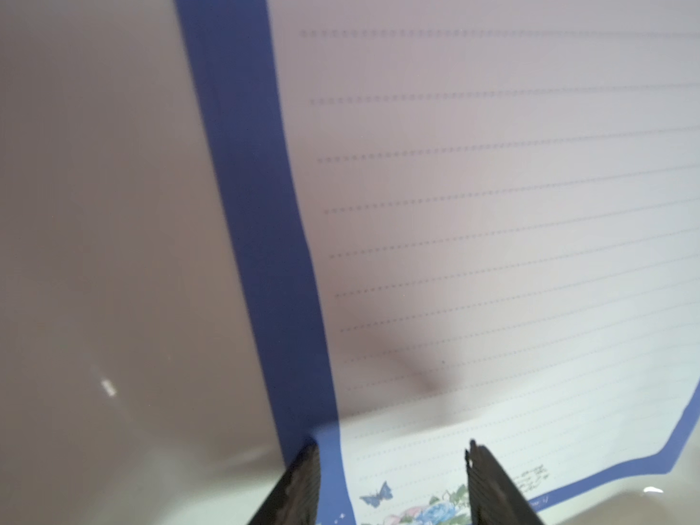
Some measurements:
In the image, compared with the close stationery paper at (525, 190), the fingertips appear lower.
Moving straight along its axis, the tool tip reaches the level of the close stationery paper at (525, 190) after 1.4 centimeters.
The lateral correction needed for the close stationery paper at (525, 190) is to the right.
